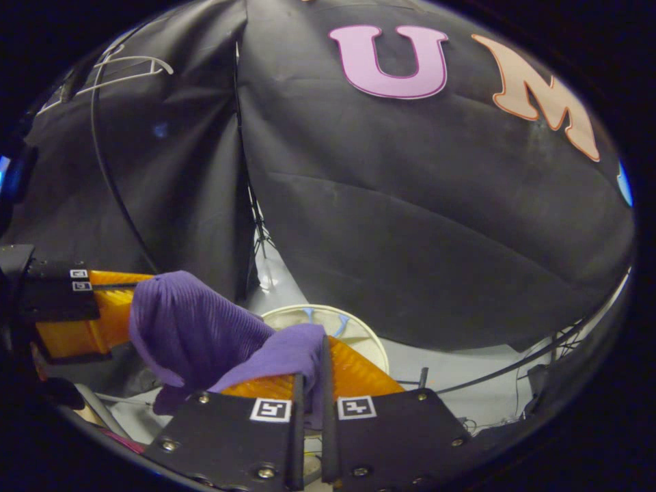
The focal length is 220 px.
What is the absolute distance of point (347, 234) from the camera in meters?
0.623

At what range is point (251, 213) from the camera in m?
0.765

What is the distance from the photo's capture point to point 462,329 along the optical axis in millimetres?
631

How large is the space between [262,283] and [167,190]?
0.659 metres

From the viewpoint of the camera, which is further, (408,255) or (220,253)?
(220,253)

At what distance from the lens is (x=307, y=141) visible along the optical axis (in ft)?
1.690

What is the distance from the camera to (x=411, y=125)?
1.267ft

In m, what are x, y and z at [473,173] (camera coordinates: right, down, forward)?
(0.319, -0.180, 0.375)

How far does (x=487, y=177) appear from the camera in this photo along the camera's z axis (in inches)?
14.19

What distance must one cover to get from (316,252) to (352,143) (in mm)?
404

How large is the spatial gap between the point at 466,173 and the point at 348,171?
0.285m

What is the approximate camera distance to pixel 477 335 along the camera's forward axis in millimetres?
620

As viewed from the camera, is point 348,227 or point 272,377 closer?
point 272,377

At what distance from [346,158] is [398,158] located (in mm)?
128

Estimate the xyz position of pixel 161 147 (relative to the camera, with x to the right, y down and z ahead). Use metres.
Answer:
(-0.415, -0.294, 0.381)

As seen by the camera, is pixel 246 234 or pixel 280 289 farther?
pixel 280 289

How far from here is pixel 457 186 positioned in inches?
16.10
